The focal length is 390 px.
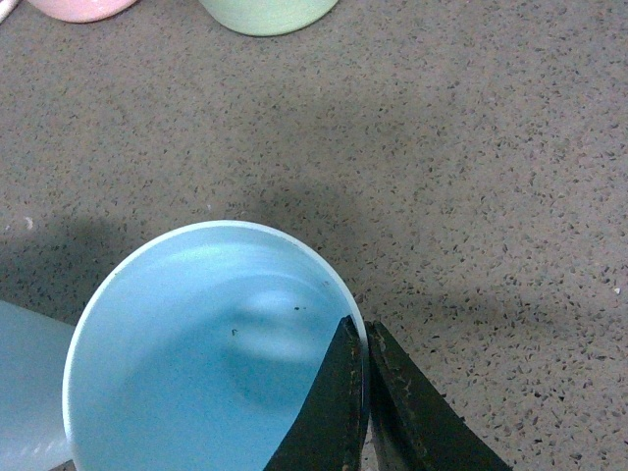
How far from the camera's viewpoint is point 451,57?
217mm

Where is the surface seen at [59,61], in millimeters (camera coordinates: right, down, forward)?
(-168, -118, 255)

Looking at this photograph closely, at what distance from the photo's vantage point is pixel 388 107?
21.1 centimetres

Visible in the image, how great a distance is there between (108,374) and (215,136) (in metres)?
0.15

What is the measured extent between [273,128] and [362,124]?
4.9 centimetres

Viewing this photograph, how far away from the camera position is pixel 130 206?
21.1 centimetres

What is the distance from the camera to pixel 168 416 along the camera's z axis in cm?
12.4

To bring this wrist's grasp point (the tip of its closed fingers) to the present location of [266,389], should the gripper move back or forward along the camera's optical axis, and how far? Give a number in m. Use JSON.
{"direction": "forward", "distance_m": 0.053}

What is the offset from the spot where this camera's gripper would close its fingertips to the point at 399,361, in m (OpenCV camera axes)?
(0.010, 0.003, -0.020)

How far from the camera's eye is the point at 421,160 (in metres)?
0.20

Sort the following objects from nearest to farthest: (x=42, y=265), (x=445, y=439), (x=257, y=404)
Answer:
(x=445, y=439)
(x=257, y=404)
(x=42, y=265)

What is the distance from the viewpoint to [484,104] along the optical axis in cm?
20.4

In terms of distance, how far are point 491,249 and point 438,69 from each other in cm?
10.7

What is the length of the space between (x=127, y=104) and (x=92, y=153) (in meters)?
0.04

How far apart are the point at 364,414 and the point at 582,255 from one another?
0.14 m

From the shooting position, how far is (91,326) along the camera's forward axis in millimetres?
102

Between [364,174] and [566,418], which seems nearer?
[566,418]

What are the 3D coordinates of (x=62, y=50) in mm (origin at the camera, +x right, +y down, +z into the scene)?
(-168, -126, 258)

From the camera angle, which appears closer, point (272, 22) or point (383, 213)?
point (383, 213)

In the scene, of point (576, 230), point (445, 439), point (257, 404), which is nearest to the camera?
point (445, 439)

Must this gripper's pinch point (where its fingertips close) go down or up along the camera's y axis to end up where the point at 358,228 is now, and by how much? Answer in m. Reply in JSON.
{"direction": "up", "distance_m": 0.028}

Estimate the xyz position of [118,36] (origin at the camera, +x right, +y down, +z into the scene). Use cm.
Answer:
(-13.0, -13.4, 25.5)

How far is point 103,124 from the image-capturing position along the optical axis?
0.763ft

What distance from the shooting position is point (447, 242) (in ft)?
0.60

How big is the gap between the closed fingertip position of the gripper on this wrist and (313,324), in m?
0.05

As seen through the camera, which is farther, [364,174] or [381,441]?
[364,174]
